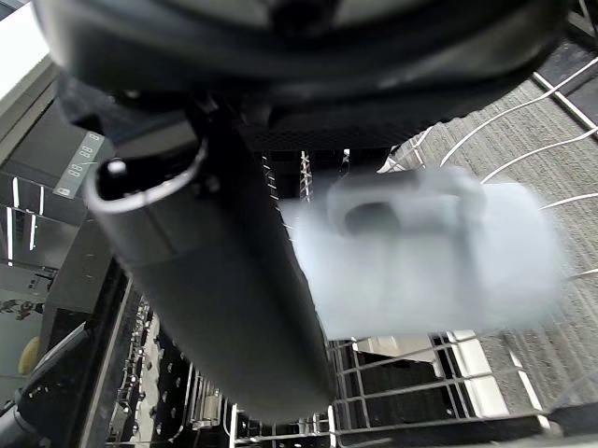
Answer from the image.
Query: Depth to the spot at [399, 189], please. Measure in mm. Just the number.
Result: 111
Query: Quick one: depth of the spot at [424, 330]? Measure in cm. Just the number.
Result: 13
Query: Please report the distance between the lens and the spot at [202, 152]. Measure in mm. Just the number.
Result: 51
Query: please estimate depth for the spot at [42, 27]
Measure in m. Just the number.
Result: 0.04
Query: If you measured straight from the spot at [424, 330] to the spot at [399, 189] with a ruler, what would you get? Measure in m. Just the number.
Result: 0.07
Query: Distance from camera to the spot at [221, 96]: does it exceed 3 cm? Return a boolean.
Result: True
